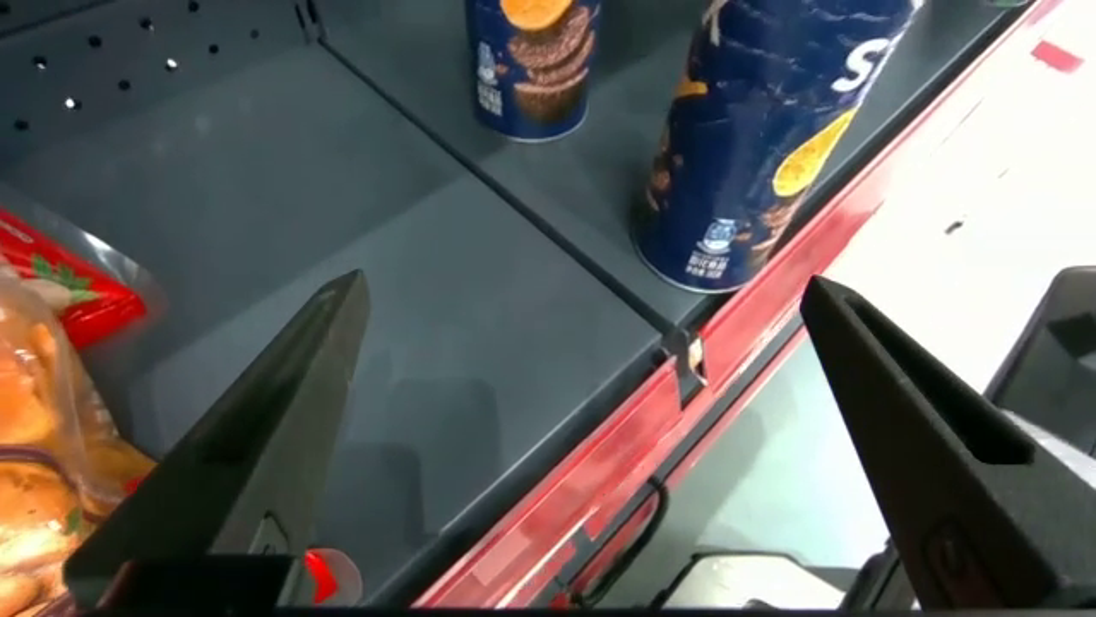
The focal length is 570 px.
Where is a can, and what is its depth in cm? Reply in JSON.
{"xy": [785, 53], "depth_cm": 17.7}
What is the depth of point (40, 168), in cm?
27.1
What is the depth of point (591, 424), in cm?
22.9
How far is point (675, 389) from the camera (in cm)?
26.1
